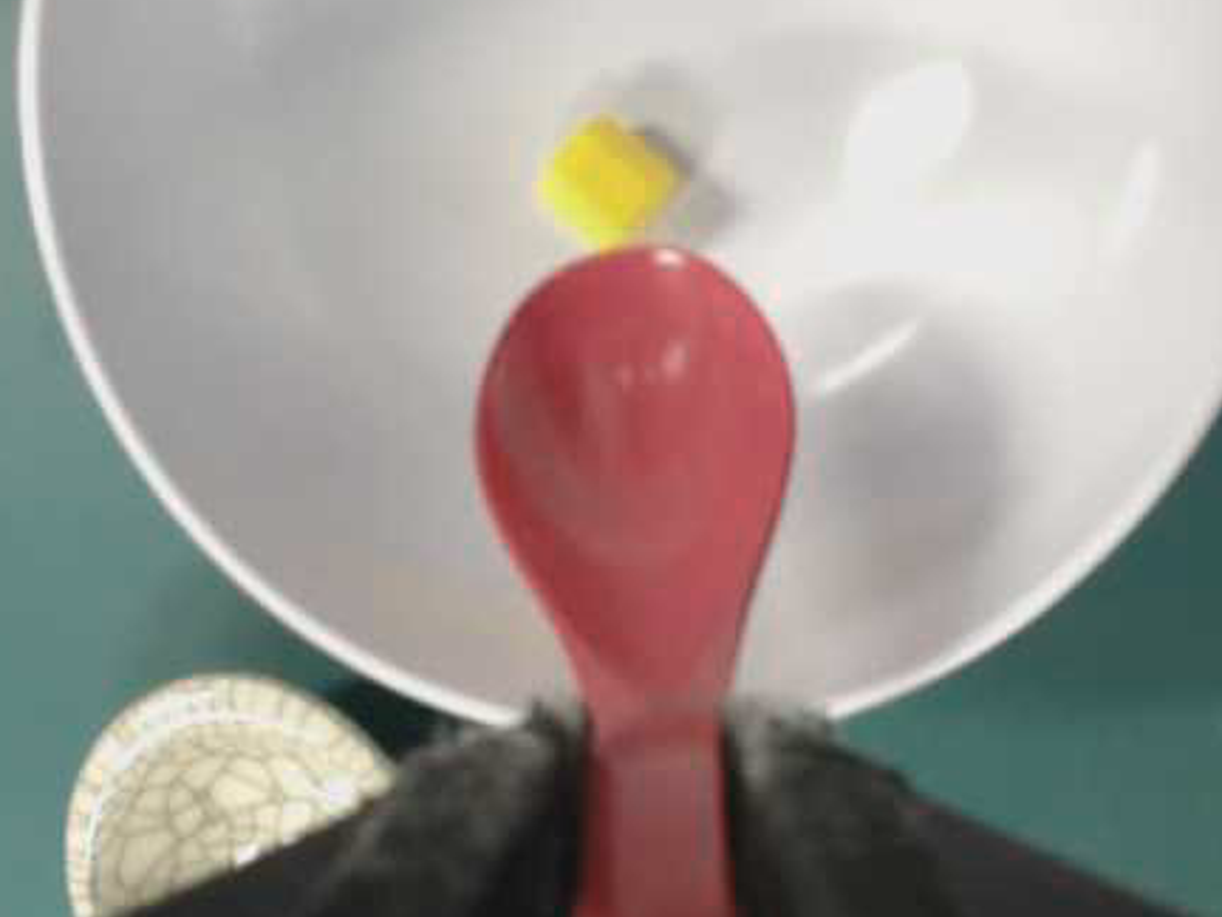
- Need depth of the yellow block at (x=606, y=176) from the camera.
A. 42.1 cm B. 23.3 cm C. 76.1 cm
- B
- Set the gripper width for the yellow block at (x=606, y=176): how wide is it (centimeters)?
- 1.5 cm
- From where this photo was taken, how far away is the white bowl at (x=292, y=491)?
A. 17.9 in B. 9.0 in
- B
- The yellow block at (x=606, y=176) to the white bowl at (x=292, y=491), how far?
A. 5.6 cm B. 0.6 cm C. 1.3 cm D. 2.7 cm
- A
